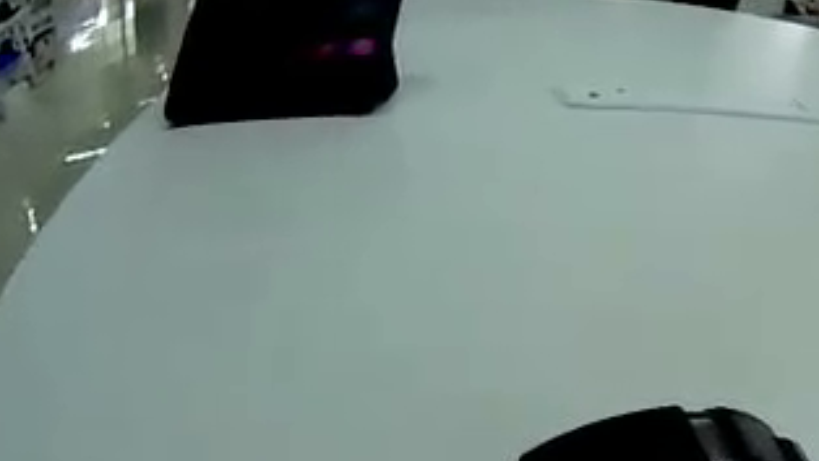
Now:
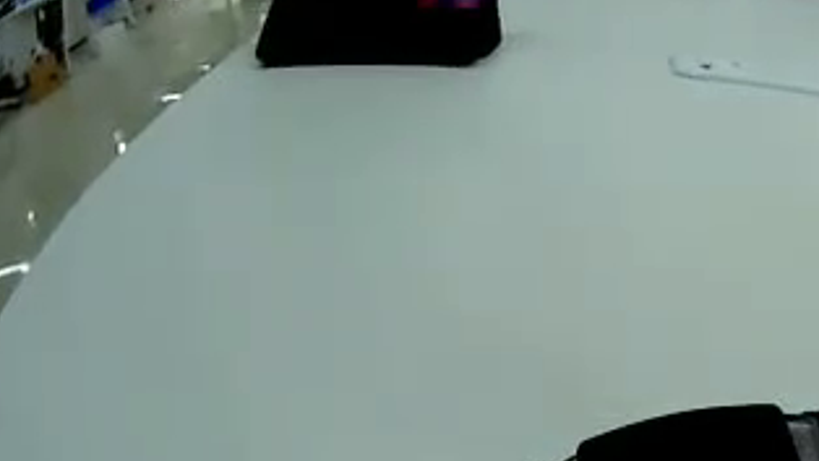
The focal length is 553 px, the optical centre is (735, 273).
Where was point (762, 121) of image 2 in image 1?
[653, 142]
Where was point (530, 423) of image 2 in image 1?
[467, 453]
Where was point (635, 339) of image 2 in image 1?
[552, 365]
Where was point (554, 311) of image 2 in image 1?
[475, 346]
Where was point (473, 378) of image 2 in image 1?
[409, 418]
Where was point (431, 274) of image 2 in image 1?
[357, 323]
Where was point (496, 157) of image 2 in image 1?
[404, 203]
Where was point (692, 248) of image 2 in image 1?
[596, 274]
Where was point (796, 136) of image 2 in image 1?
[687, 155]
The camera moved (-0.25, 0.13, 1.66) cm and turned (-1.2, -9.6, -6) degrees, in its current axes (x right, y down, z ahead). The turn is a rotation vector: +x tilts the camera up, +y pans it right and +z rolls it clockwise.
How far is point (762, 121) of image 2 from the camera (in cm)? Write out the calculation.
In image 1: (653, 142)
Lens distortion: small
With the camera's turn undone = (653, 142) rotated by (1.2, 9.6, 6) degrees = (761, 128)
Shift in y = 128 - 121 = 7 px, too small to triangulate
Depth ≈ 40.7 cm
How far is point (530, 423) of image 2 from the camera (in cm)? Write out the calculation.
In image 1: (467, 453)
Lens distortion: too large to triangulate
Depth ≈ 17.6 cm
